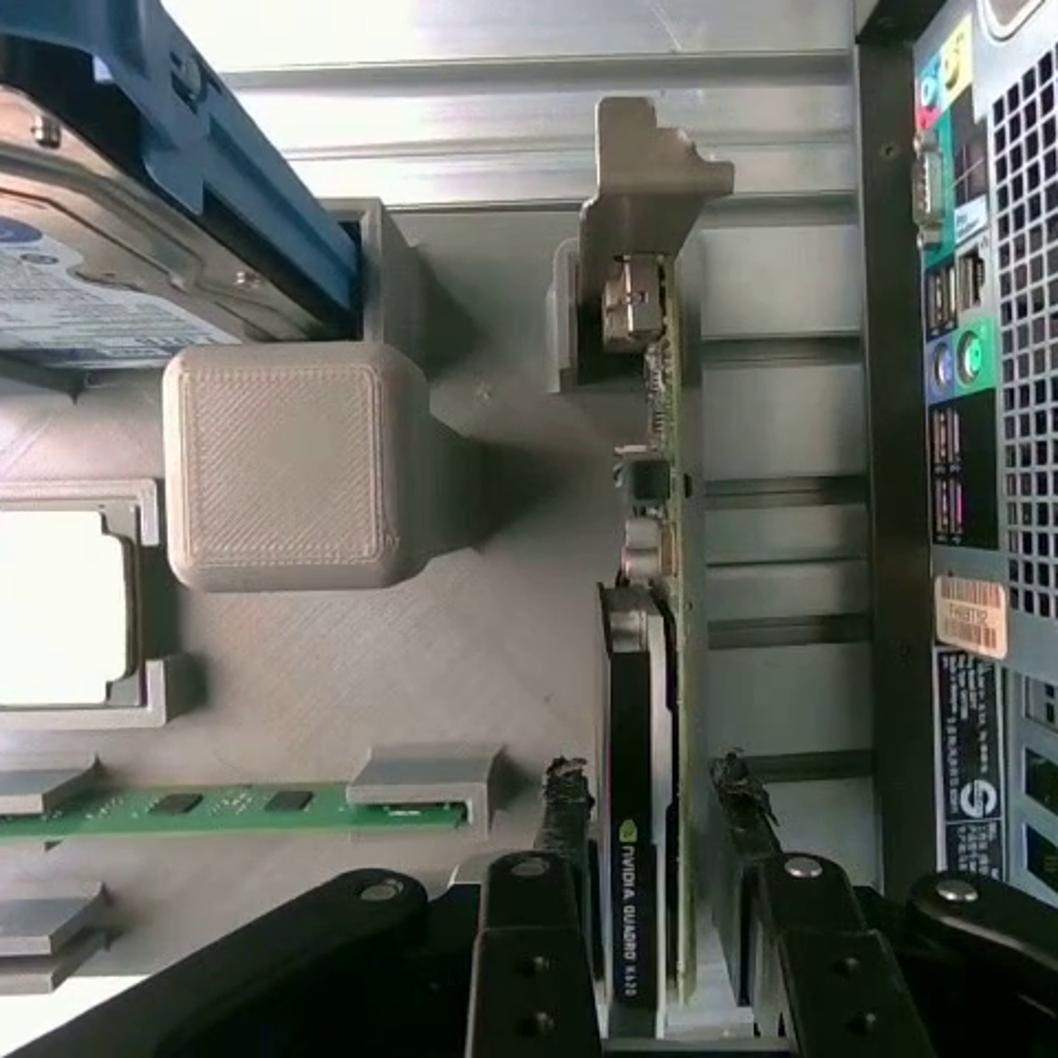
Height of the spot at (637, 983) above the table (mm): 74
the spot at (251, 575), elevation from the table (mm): 141
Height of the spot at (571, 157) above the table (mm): 0
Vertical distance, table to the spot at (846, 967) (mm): 161
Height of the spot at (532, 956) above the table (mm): 159
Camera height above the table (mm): 243
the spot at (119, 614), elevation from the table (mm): 16
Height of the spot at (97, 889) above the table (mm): 0
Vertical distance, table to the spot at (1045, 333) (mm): 77
